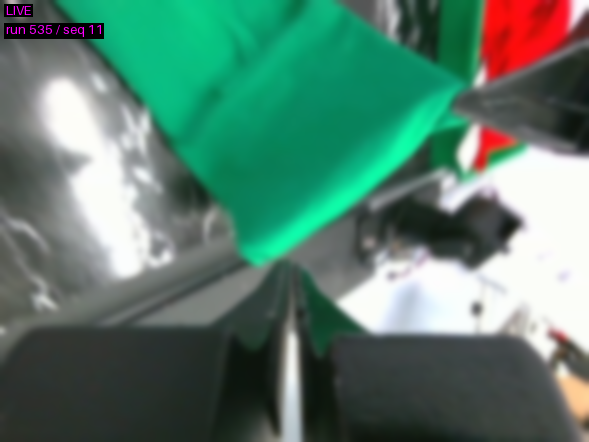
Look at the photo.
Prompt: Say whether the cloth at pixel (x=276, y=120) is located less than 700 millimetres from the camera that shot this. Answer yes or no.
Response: Yes.

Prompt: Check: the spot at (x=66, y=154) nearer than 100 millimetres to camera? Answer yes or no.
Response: No.

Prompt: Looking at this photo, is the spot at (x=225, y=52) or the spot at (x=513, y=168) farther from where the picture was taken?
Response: spot at (x=513, y=168)

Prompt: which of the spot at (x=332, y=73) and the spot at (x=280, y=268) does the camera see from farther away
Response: spot at (x=332, y=73)

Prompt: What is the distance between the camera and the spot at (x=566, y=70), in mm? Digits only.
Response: 227

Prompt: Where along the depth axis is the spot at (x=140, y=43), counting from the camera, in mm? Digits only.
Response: 248

